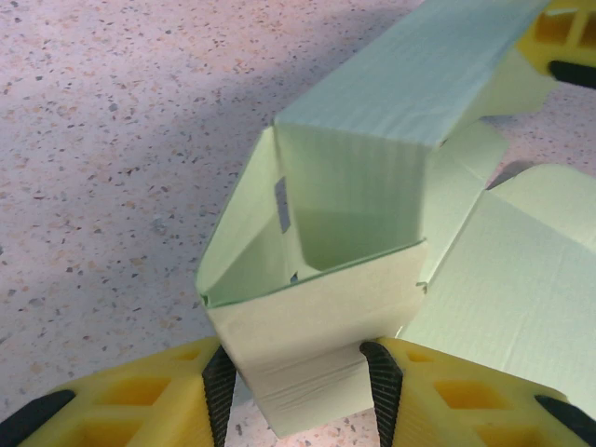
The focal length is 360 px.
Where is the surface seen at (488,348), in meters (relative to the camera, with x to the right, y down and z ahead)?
(0.095, 0.063, 0.180)

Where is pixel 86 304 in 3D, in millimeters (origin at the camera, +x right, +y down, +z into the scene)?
(-88, 34, 150)

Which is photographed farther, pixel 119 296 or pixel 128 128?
pixel 128 128

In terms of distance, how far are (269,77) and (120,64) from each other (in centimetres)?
8.3

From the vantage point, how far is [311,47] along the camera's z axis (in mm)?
236

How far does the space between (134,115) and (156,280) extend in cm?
9.0

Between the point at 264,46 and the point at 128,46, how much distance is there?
0.08m

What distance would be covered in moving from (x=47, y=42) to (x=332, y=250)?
20.1 cm

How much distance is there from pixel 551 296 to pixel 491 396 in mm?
168

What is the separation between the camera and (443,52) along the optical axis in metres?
0.09

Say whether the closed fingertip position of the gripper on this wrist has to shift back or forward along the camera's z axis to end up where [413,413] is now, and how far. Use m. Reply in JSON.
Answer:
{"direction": "back", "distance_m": 0.031}

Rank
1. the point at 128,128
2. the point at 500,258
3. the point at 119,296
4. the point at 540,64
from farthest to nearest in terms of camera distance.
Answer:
the point at 500,258 → the point at 128,128 → the point at 119,296 → the point at 540,64

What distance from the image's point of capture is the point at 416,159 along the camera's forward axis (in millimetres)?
68

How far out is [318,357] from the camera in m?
0.09

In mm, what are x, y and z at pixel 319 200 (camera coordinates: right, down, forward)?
(5, -5, 86)

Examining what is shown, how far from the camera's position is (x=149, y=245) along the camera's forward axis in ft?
0.54

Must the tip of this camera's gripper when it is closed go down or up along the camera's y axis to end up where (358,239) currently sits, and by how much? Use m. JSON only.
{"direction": "up", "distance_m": 0.030}

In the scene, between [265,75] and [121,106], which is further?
[265,75]

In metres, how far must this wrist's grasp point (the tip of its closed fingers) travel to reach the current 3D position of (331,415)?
0.05

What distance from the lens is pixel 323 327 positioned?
7.7 cm

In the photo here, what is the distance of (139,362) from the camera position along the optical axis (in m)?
0.07

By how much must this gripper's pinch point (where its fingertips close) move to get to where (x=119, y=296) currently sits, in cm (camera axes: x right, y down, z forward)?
(-7.7, -0.3, 6.1)

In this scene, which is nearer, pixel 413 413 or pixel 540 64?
pixel 413 413

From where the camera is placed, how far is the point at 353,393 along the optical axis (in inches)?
4.47

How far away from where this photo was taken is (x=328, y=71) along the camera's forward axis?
23.2 centimetres

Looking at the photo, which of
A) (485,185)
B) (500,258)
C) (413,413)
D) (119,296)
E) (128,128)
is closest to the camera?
(413,413)

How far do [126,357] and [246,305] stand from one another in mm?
109
